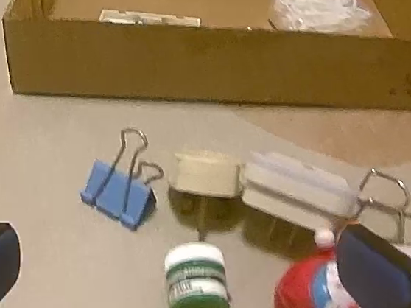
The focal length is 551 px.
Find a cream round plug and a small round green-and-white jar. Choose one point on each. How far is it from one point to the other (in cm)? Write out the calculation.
Cream round plug: at (206, 174), depth ≈ 29.3 cm
Small round green-and-white jar: at (197, 286), depth ≈ 25.0 cm
Offset in the image plane ≈ 4.9 cm
Depth offset = 29.3 - 25.0 = 4.3 cm
Total distance = √(offset in the image plane² + depth offset²) = √(4.9² + 4.3²) = 6.5 cm
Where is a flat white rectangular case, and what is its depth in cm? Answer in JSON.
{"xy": [294, 190], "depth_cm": 27.4}
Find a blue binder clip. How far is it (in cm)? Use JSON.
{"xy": [119, 193], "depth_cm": 31.1}
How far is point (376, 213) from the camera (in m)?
0.33
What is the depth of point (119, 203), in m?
0.31
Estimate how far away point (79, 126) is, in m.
0.37
